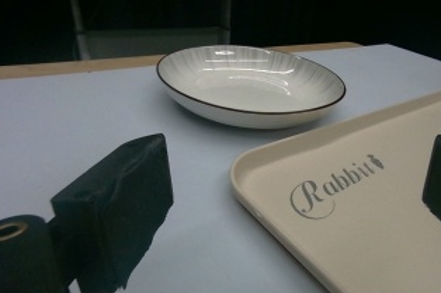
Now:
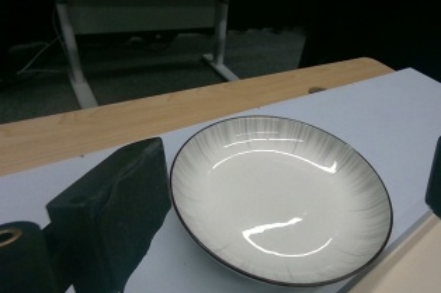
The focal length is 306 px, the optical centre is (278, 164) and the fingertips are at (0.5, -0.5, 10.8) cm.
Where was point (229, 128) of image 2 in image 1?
[211, 51]
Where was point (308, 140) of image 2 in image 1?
[285, 66]
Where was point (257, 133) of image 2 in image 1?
[237, 59]
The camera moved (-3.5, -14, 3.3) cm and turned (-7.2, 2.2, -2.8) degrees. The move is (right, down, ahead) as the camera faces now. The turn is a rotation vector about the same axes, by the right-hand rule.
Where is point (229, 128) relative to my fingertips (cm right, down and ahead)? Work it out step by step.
Match in image 1: (211, 51)
Lens distortion: small
Without the rotation = (211, 51) rotated by (7.2, -2.2, 2.8) degrees = (201, 0)
Shift in y = 0 - 128 = -128 px
Pixels from centre = 0 - 164 = -164 px
Depth = (focal length × move down - pixels from centre × move ahead) / shift = (306 × (-14) - (-164) × 3.3) / (-128) = (-4284 - (-541.2)) / (-128) = -3742.8 / (-128) = 29.2 cm
Right of the camera = (x - centre x) × depth / focal length = (229 - 278) × 29.2 / 306 = -4.7 cm
Down from the camera = (y - centre y) × depth / focal length = (128 - 164) × 29.2 / 306 = -3.4 cm
From the fingertips = (right, down, depth) - fingertips = (-4.7, -3.4, 29.2) - (0.5, -0.5, 10.8) = (-5.2, -2.9, 18.4) cm
Would the fingertips close on that exact spot? no
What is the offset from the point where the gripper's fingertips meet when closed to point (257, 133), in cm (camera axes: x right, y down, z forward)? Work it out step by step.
Match in image 1: (237, 59)
Lens distortion: small
Without the rotation = (237, 59) rotated by (7.2, -2.2, 2.8) degrees = (229, 11)
Shift in y = 11 - 133 = -122 px
Pixels from centre = 11 - 164 = -153 px
Depth = (focal length × move down - pixels from centre × move ahead) / shift = (306 × (-14) - (-153) × 3.3) / (-122) = (-4284 - (-504.9)) / (-122) = -3779.1 / (-122) = 31.0 cm
Right of the camera = (x - centre x) × depth / focal length = (257 - 278) × 31.0 / 306 = -2.1 cm
Down from the camera = (y - centre y) × depth / focal length = (133 - 164) × 31.0 / 306 = -3.1 cm
From the fingertips = (right, down, depth) - fingertips = (-2.1, -3.1, 31.0) - (0.5, -0.5, 10.8) = (-2.6, -2.6, 20.2) cm
Would the fingertips close on that exact spot? no
